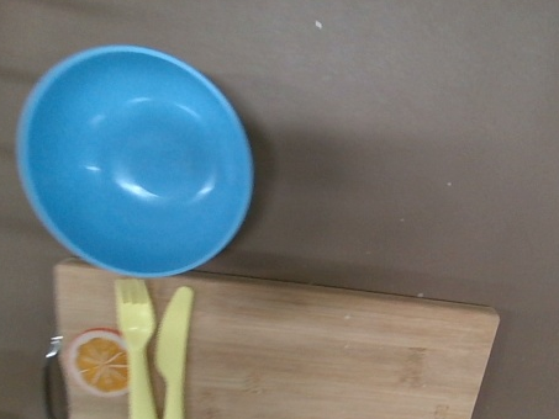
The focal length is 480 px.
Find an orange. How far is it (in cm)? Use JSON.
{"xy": [98, 350], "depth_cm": 36.0}
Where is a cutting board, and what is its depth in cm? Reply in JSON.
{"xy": [317, 385], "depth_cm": 37.7}
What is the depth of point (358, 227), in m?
0.347
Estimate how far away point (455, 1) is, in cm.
29.9
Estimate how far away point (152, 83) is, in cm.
28.2
